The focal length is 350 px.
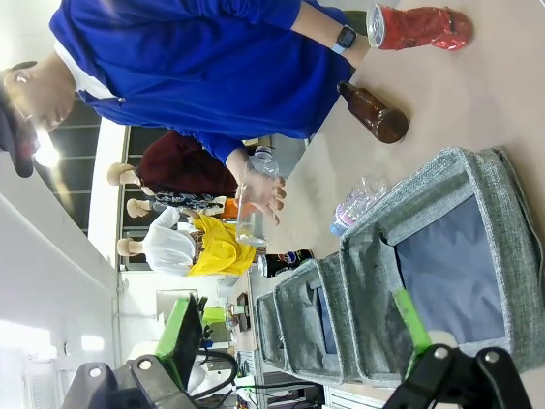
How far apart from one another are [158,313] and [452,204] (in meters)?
5.63

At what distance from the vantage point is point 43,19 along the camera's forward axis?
3.07 metres

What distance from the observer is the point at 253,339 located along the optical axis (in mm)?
2266

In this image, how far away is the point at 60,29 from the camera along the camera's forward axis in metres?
0.51

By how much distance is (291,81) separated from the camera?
0.70 meters

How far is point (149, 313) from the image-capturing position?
526.9 centimetres

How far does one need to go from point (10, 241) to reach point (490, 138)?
3071 mm

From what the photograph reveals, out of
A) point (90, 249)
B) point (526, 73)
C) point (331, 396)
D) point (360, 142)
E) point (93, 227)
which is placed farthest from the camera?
point (93, 227)

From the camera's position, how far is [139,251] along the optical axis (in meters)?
2.58

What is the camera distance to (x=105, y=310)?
442.1 cm

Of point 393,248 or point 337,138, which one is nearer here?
point 393,248

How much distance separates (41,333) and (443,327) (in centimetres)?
315.9

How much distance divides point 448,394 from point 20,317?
3040 mm

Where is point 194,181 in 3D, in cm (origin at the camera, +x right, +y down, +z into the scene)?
(-48.5, -14.4, 213.0)

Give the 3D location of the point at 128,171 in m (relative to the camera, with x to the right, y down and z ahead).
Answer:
(-1.027, -0.236, 2.347)

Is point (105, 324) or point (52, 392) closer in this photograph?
point (52, 392)

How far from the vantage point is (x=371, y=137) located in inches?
22.73
